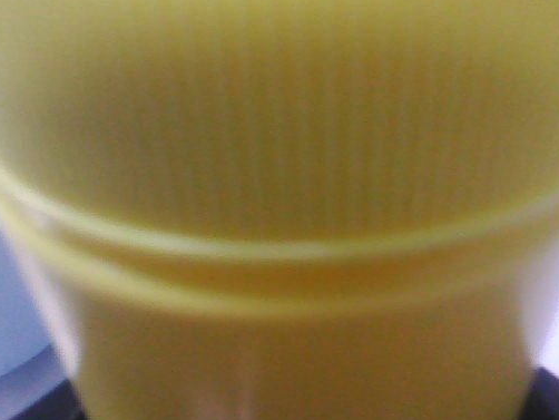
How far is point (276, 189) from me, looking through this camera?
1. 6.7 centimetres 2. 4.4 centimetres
1.
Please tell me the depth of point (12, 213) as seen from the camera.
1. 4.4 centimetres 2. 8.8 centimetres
2.
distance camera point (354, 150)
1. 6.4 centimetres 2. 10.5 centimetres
1.
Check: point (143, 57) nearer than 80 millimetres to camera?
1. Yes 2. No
1.
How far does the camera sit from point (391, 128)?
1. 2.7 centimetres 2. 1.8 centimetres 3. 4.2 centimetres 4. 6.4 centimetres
4.
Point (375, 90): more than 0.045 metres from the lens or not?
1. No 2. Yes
2.
